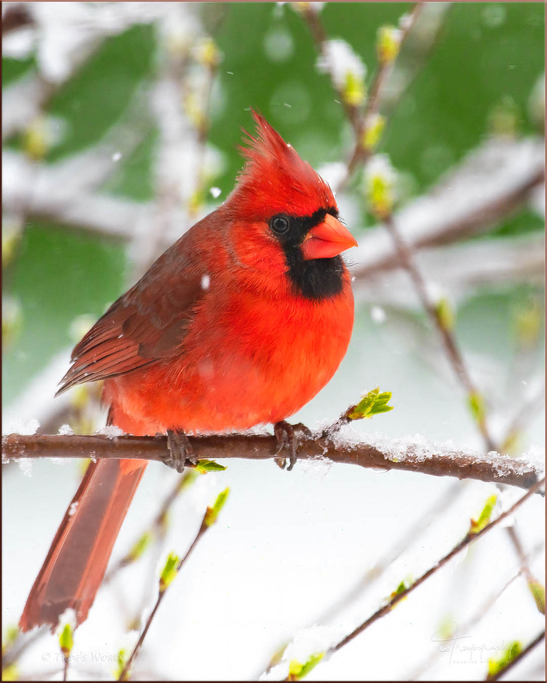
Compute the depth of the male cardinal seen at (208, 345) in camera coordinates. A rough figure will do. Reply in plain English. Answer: The camera is 381 mm from the male cardinal seen at (208, 345).
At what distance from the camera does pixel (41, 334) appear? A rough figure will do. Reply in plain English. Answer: Around 550 mm.
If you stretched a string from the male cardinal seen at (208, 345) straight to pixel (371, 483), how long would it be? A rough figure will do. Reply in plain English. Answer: I'd say 93 mm.
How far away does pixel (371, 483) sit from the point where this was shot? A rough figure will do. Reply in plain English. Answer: 419 mm, roughly.
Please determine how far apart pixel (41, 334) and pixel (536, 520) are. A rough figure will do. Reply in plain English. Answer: They're about 274 mm apart.
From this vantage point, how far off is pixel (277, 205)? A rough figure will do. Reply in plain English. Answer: Pixel (277, 205) sits about 373 mm away.
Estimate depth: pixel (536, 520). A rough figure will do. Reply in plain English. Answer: About 425 mm.
